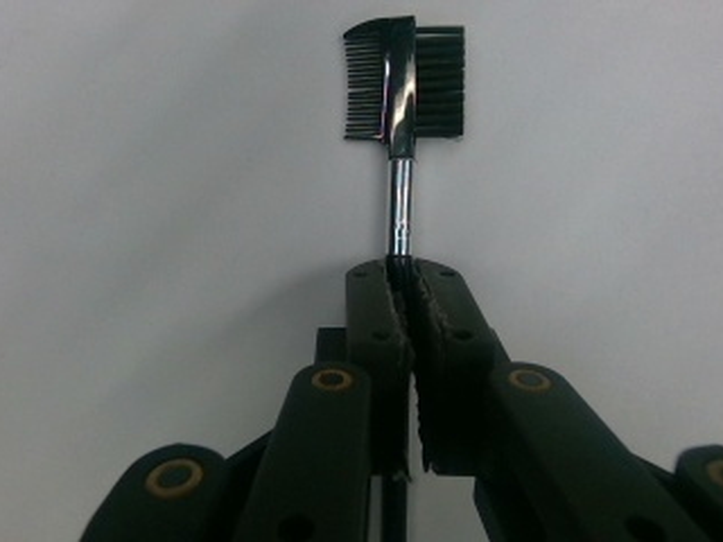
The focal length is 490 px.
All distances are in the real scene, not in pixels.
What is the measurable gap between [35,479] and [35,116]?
3.36 inches

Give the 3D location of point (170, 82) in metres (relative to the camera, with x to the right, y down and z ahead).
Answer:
(-0.043, -0.043, 0.109)

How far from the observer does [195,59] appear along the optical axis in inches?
4.28

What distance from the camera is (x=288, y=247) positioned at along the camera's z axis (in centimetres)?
11.0

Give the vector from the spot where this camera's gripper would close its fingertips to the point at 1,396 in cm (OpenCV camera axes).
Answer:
(-9.4, 2.3, 0.1)

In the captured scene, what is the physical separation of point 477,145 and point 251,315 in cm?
6.3

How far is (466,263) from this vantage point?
0.11m

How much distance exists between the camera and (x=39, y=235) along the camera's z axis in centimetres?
11.1

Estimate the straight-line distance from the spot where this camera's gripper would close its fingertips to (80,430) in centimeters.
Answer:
8.1

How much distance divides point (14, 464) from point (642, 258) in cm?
15.3

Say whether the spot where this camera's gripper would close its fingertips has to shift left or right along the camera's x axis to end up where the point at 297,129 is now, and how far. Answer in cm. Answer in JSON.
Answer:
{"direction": "left", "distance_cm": 2.4}

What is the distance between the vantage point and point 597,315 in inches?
4.33

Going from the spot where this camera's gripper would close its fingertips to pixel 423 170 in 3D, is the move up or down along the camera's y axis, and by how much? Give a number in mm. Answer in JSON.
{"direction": "up", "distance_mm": 29}

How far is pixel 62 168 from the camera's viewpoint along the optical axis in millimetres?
110

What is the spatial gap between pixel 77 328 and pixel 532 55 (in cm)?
12.0

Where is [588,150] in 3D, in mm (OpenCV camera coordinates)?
(50, -27, 108)

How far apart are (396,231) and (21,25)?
0.318ft

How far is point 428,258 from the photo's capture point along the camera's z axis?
0.352ft

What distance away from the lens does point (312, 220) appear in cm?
11.0

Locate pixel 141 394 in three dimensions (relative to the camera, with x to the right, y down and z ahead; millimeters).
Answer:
(-51, 29, 113)

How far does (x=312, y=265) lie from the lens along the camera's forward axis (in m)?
0.11

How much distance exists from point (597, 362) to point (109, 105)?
125 mm
